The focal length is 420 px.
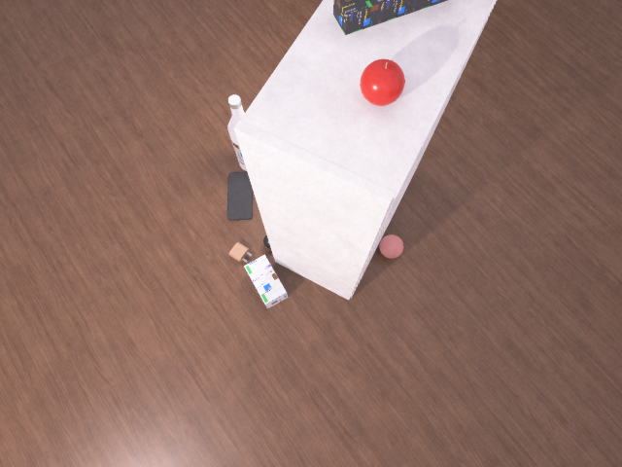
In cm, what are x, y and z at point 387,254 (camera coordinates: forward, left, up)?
(116.7, -21.1, -5.8)

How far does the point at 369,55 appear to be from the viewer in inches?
24.43

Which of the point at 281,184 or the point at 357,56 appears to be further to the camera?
the point at 281,184

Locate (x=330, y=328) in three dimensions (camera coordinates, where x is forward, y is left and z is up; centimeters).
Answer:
(114.5, -5.4, -25.7)

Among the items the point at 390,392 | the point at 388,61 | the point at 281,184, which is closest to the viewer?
the point at 388,61

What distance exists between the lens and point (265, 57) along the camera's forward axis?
4.774 feet

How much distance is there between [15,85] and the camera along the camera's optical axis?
4.664 feet

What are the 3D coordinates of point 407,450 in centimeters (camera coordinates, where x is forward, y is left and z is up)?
(104.4, -23.9, -53.7)

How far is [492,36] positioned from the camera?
148.2cm

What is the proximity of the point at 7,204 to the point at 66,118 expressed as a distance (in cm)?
32.9

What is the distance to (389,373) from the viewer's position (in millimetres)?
1106

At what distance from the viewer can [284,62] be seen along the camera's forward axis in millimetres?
617

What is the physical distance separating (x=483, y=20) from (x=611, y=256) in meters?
0.91

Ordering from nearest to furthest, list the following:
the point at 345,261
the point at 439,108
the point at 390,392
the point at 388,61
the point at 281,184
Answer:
the point at 388,61 → the point at 439,108 → the point at 281,184 → the point at 345,261 → the point at 390,392

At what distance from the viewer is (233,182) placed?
4.219ft

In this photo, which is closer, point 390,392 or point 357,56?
point 357,56

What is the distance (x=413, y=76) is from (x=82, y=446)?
1.13 m

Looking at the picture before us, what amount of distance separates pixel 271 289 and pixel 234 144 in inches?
16.31

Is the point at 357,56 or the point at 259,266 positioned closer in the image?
the point at 357,56

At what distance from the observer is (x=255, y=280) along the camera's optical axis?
3.673 feet

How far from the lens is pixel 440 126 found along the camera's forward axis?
4.456ft

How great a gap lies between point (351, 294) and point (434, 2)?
0.69 m

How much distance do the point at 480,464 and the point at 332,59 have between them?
995 millimetres
